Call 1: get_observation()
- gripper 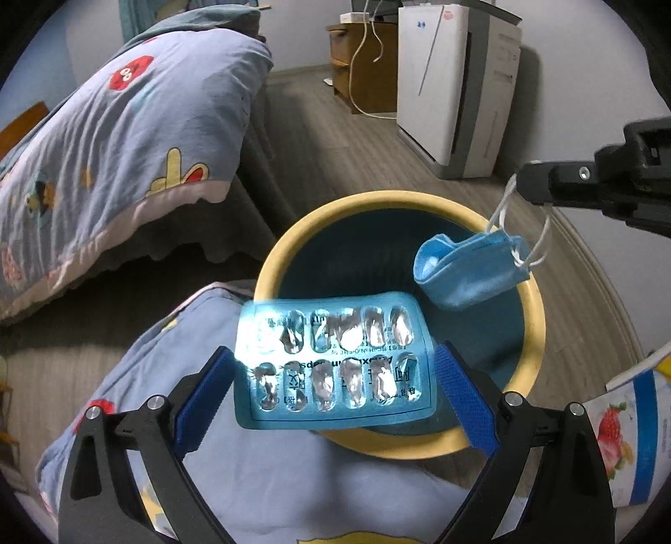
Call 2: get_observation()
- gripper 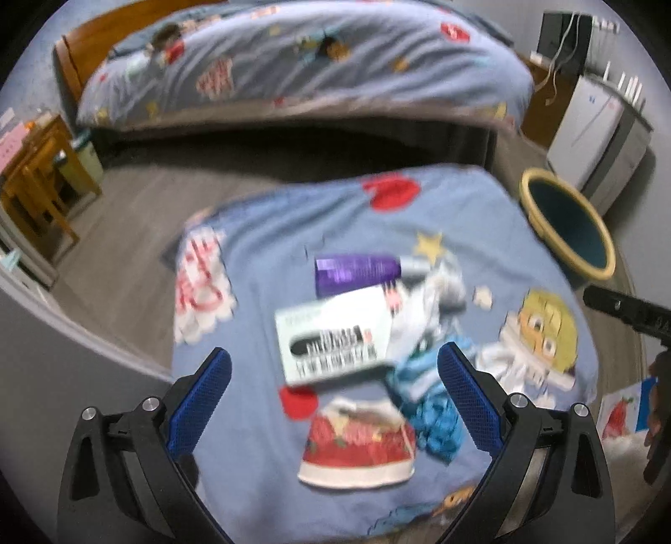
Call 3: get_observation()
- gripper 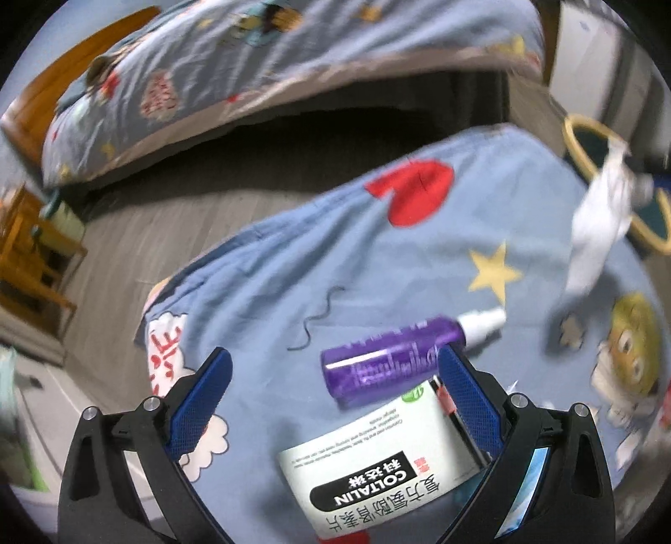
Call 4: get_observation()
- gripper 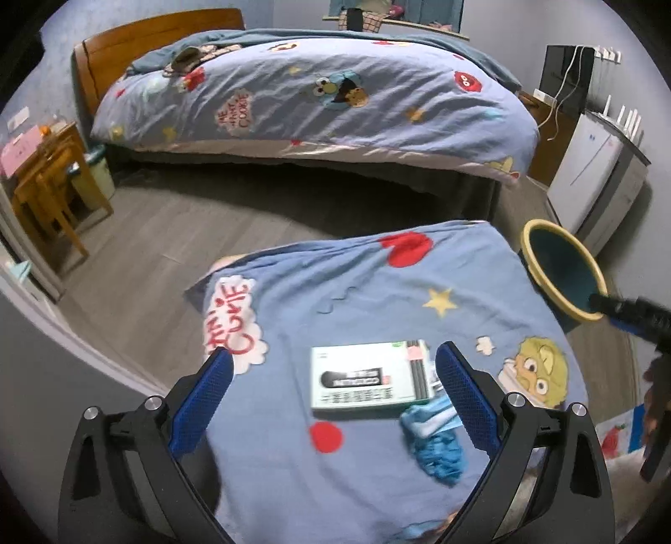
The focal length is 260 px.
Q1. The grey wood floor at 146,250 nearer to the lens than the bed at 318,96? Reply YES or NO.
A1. NO

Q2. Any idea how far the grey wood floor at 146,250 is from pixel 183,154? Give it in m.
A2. Best guess: 0.449 metres.

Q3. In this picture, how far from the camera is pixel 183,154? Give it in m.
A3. 0.845 metres, roughly.

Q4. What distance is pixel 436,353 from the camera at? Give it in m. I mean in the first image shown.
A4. 0.107 metres.

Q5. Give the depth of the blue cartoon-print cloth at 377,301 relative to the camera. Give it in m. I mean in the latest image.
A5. I'd say 0.339 metres.

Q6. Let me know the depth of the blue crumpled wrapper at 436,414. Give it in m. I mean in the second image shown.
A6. Somewhere near 0.183 metres.

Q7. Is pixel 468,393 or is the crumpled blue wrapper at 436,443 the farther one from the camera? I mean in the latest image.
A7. The crumpled blue wrapper at 436,443 is further.

